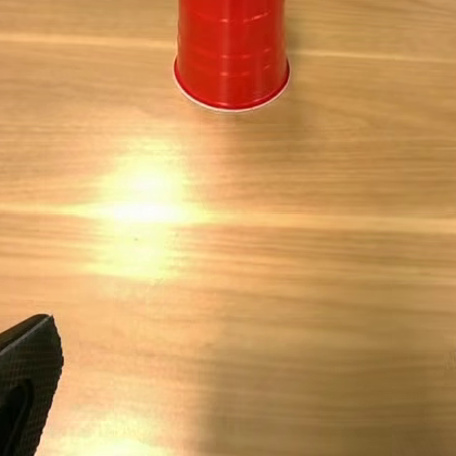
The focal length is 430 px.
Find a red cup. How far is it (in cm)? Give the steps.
Pixel: (232, 65)
Edges: (179, 22), (283, 22)
Size in pixels = 283 - 179 = 104 px
Actual size ≈ 7.2 cm
Depth = focal length · actual size / size in pixels = 430 · 7.2 / 104 = 29.8 cm
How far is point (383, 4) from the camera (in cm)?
41.1
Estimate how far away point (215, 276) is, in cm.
26.0
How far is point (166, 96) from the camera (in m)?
0.334
